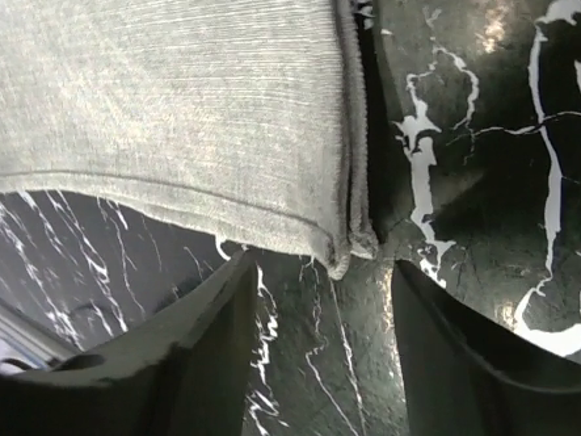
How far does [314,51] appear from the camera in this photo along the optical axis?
136mm

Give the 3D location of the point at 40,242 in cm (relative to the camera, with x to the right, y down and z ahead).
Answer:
(-19.0, 1.8, 40.4)

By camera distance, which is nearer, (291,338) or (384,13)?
(384,13)

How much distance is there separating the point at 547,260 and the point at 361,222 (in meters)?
0.053

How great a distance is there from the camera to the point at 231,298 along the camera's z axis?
114mm

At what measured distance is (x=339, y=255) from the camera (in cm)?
16.6

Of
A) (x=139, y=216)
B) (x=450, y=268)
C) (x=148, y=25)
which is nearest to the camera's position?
(x=450, y=268)

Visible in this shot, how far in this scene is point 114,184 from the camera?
0.248m

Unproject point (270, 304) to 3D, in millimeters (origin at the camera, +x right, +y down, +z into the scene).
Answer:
(-8, 38, 228)

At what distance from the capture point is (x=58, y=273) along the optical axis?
415 millimetres

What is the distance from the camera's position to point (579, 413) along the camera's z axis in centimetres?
4.4

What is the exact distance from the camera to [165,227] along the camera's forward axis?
0.837 feet

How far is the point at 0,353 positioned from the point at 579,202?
83.6 centimetres

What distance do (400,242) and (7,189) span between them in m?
0.242

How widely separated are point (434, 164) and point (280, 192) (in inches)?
2.33

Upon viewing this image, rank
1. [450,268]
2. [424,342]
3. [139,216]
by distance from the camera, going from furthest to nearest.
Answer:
[139,216]
[450,268]
[424,342]

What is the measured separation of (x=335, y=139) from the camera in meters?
0.143

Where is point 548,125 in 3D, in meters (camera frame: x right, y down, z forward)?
(0.058, -0.021, 0.110)

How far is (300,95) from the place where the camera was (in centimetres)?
14.7

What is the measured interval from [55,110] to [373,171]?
0.176 metres

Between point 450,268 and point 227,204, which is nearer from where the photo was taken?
point 450,268

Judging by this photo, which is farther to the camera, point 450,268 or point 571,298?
point 450,268

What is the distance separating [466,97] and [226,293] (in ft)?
0.237
